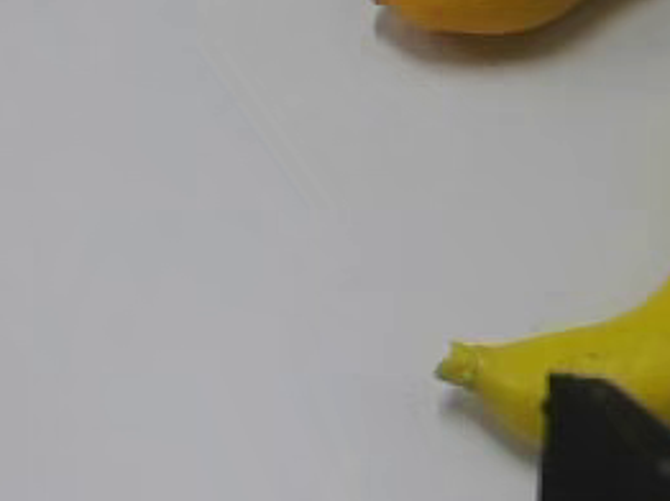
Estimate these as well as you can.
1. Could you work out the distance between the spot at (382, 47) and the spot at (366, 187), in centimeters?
Roughly 6 cm.
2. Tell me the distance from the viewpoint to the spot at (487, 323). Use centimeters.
Roughly 38 cm.
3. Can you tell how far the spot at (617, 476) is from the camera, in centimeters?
Roughly 10 cm.
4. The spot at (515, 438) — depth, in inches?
Roughly 14 in.
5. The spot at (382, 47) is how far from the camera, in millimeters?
Roughly 440 mm.
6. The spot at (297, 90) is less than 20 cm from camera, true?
No.
